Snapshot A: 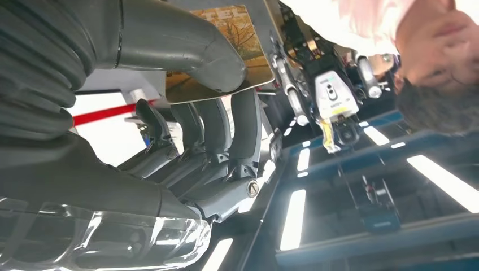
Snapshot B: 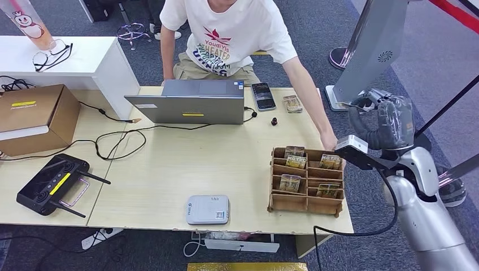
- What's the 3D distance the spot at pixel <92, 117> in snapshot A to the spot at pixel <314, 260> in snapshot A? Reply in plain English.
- Somewhere around 6.8 ft.
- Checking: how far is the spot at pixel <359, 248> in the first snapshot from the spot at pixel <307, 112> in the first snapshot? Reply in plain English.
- That's roughly 4.0 ft.
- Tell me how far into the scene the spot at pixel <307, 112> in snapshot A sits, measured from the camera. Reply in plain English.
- Roughly 6.8 ft from the viewpoint.
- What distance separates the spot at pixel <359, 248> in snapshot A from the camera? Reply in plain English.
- 6.6 ft from the camera.
